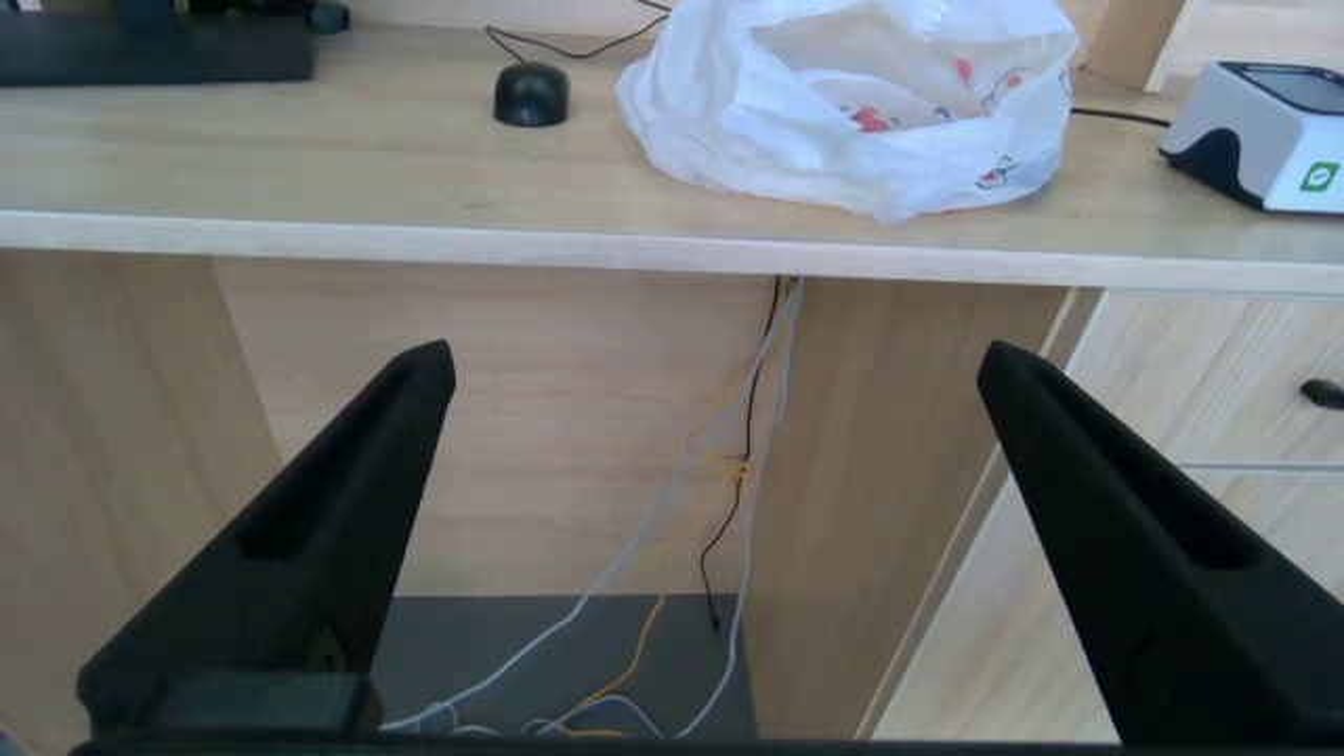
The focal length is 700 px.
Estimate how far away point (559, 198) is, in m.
0.384
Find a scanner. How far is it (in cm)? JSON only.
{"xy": [1261, 129], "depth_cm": 44.7}
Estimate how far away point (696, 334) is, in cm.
96.0
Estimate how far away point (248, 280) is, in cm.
87.6
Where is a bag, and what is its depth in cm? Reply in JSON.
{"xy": [862, 95], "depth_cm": 56.0}
